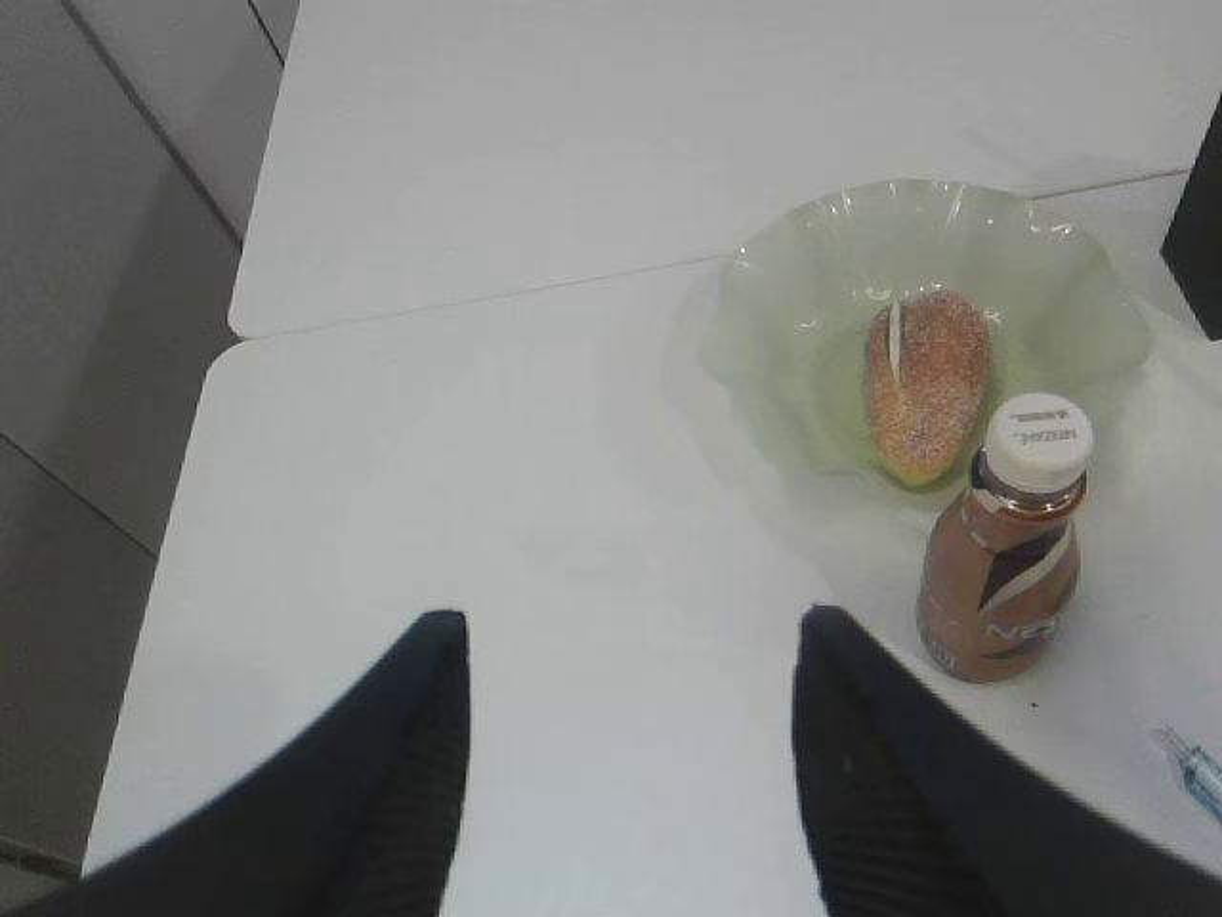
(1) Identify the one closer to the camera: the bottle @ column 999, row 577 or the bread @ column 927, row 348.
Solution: bottle
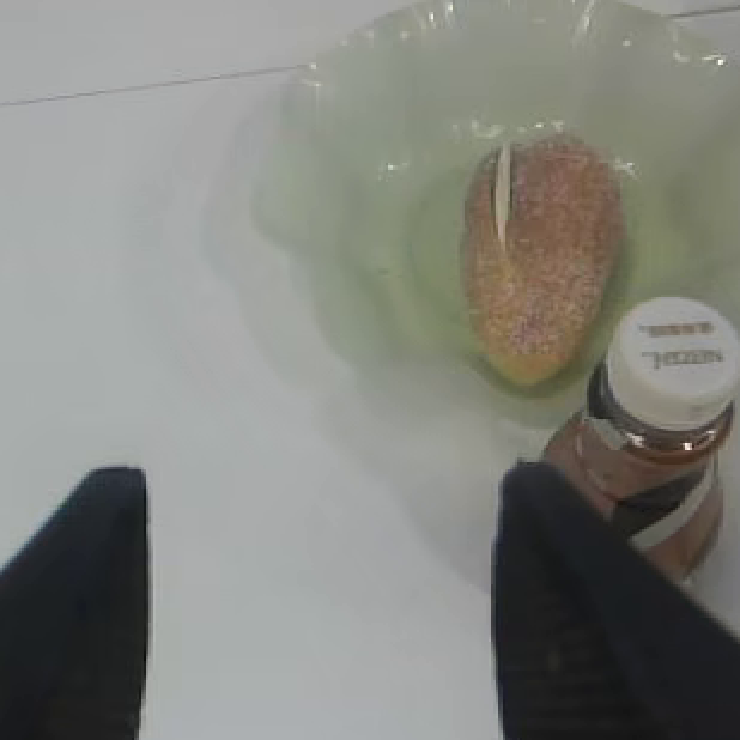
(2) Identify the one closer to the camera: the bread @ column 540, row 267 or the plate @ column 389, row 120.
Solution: bread
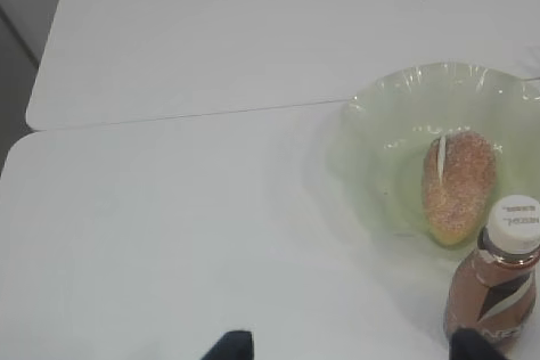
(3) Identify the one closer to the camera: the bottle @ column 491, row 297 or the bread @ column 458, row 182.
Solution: bottle
